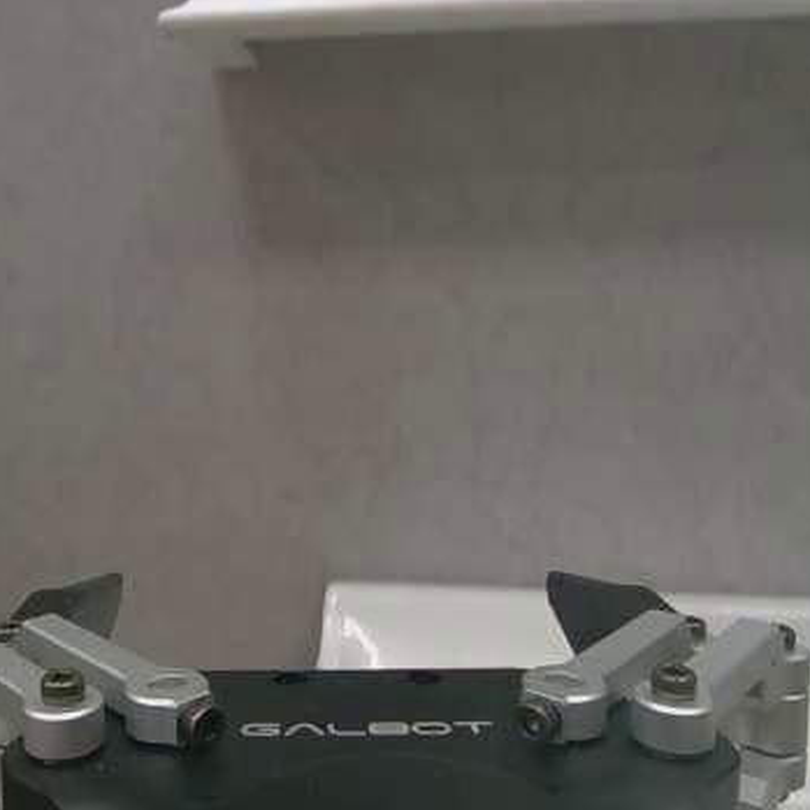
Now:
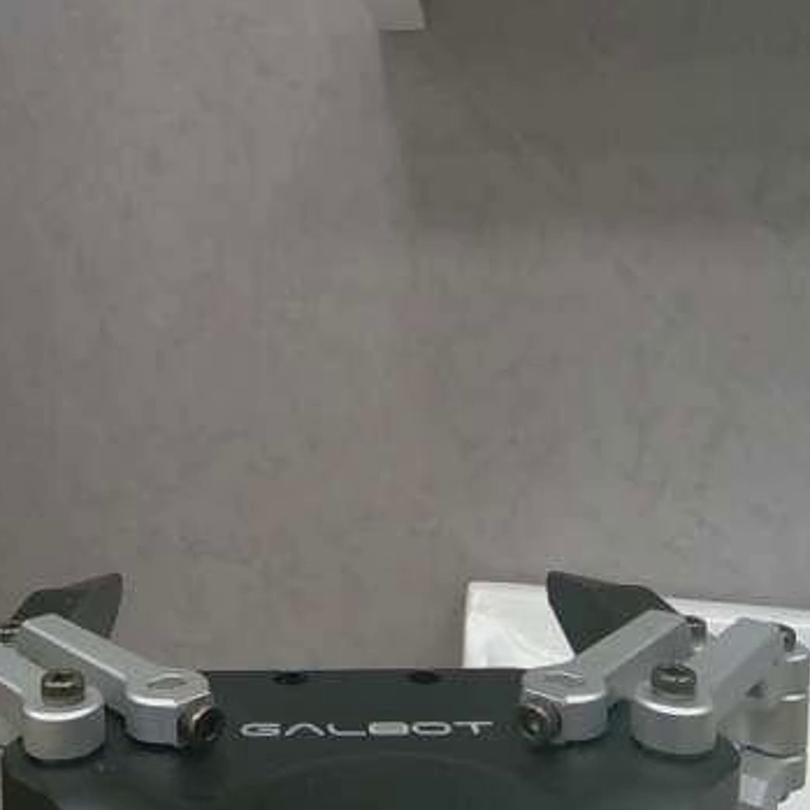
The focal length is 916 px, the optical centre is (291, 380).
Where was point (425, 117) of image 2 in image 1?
[263, 148]
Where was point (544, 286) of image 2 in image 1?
[380, 303]
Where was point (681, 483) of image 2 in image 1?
[515, 482]
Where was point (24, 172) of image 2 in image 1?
out of view
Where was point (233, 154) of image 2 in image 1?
[86, 187]
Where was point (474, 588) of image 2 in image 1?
[333, 590]
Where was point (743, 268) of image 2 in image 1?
[558, 281]
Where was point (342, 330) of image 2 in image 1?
[197, 351]
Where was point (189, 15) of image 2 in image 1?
[37, 56]
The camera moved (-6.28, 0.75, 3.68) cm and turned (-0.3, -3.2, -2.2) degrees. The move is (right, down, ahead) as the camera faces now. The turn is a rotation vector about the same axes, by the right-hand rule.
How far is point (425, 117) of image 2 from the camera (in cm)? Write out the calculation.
In image 1: (263, 148)
Lens distortion: small
With the camera's turn undone = (263, 148) rotated by (0.3, 3.2, 2.2) degrees = (323, 143)
Shift in x = 323 - 425 = -102 px
Pixels from centre = 323 - 291 = 32 px
Depth = (focal length * move right - pixels from centre * move ahead) / shift = (916 * (-6.28) - 32 * 3.68) / (-102) = (-5752.48 - 117.76) / (-102) = -5870.24 / (-102) = 57.6 cm
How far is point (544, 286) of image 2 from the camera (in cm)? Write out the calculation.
In image 1: (380, 303)
Lens distortion: small
With the camera's turn undone = (380, 303) rotated by (0.3, 3.2, 2.2) degrees = (435, 302)
Shift in x = 435 - 544 = -109 px
Pixels from centre = 435 - 291 = 144 px
Depth = (focal length * move right - pixels from centre * move ahead) / shift = (916 * (-6.28) - 144 * 3.68) / (-109) = (-5752.48 - 529.92) / (-109) = -6282.4 / (-109) = 57.6 cm
